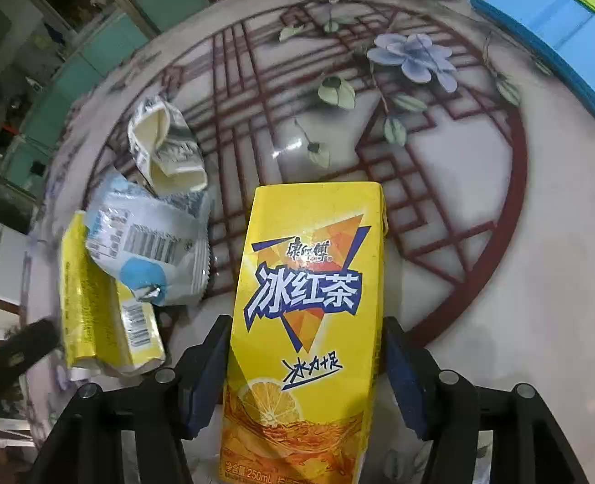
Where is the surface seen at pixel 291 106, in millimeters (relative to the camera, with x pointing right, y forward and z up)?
(-5, 191, 100)

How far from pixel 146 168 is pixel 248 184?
0.068 meters

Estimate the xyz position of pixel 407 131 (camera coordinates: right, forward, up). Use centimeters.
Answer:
(6.7, 15.5, 6.8)

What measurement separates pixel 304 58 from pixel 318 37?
0.039 metres

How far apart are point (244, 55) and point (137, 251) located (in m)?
0.230

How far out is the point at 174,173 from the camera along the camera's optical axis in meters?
0.166

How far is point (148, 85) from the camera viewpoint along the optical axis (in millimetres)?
305

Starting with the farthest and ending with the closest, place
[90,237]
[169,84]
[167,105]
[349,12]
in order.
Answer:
1. [169,84]
2. [349,12]
3. [167,105]
4. [90,237]

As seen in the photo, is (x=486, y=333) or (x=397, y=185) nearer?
(x=486, y=333)

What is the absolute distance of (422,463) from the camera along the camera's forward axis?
9.3cm

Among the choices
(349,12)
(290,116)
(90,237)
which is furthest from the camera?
(349,12)

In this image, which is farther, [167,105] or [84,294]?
[167,105]

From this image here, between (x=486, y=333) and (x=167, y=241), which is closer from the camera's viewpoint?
(x=486, y=333)

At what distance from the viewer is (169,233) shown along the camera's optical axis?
5.47 inches

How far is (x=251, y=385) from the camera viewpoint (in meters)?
0.096

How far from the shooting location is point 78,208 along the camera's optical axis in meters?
0.258

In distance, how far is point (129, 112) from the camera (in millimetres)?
292

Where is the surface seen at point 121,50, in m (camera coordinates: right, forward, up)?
(-1.493, 1.613, 1.619)

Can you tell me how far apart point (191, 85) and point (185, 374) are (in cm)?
28.8

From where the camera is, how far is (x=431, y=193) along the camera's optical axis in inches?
5.43

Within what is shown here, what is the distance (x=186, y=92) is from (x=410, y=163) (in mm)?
242

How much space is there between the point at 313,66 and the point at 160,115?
131 millimetres

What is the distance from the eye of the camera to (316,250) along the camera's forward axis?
0.108 metres
